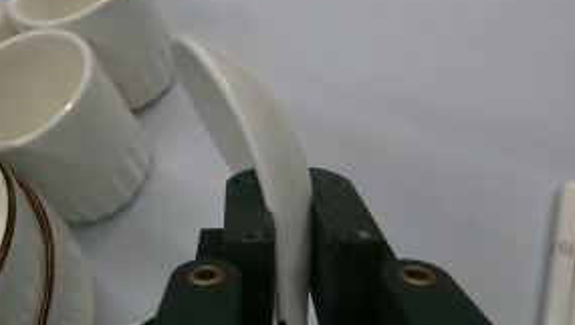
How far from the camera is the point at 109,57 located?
205mm

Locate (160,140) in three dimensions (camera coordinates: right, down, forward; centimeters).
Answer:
(-6.8, -1.2, 23.0)

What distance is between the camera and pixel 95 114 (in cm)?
16.8

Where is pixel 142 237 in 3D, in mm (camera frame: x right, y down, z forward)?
(-69, 35, 201)

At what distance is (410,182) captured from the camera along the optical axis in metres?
0.200

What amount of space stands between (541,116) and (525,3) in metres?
0.074

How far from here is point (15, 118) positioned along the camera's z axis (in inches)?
7.67

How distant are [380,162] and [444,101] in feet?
0.151

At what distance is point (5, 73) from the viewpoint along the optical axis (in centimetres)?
18.4

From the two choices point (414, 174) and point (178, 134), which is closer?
point (414, 174)

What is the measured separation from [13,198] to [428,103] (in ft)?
0.601

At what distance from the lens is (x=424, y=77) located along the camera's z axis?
0.230 m

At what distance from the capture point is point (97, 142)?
17.3 centimetres

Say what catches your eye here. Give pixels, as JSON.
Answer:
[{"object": "white ceramic spoon", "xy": [257, 150]}]

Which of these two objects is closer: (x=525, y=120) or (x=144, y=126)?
(x=525, y=120)

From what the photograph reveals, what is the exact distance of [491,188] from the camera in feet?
0.636

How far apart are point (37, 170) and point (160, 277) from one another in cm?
6.9

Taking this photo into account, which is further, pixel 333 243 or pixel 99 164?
pixel 99 164
